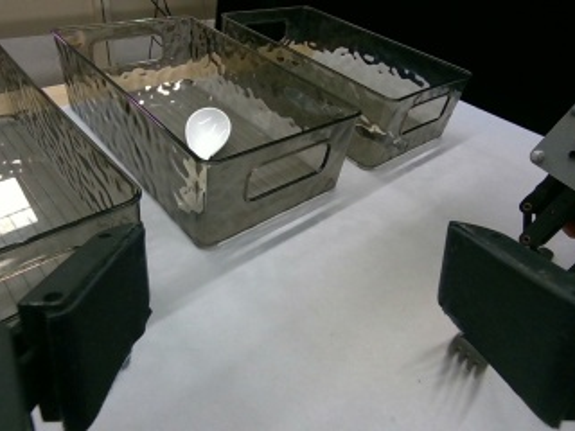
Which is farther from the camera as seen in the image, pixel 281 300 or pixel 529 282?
pixel 281 300

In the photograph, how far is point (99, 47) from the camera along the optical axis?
39.1cm

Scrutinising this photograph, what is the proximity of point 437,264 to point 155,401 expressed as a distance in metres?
0.223

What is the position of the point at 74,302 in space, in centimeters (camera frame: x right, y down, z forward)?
(-3.4, 1.4, 6.0)

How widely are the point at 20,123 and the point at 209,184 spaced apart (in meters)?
0.239

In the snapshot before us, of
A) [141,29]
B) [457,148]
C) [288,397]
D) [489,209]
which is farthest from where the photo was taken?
[457,148]

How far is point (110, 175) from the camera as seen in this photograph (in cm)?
22.2

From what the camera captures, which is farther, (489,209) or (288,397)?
(489,209)

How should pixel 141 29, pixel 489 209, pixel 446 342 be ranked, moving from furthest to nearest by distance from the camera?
pixel 141 29, pixel 489 209, pixel 446 342

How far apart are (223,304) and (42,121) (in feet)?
0.662

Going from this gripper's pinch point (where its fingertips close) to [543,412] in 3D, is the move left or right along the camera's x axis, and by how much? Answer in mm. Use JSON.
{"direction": "right", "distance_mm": 43}

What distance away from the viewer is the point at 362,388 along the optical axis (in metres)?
0.221

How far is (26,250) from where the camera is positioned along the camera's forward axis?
0.164 metres

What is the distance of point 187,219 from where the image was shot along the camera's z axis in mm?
274

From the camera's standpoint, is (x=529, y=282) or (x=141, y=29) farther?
(x=141, y=29)

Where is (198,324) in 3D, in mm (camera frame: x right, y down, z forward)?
(-54, 66, 233)

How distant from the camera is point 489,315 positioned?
0.085 meters

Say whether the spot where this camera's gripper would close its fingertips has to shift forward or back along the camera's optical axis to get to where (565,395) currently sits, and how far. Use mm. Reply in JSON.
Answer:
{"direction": "back", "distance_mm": 44}

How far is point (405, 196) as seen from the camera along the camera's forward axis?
14.69 inches

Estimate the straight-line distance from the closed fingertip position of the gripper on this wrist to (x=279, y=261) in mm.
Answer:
172

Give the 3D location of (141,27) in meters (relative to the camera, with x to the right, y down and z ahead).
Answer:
(-0.157, -0.202, 0.408)

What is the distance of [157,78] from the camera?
0.452m

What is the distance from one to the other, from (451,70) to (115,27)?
0.365 metres

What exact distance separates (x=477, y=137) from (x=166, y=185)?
393 millimetres

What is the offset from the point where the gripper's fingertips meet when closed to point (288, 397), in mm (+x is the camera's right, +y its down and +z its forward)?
(-2, 91, 96)

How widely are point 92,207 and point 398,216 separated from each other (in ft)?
0.814

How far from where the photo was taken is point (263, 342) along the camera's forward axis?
23.2 cm
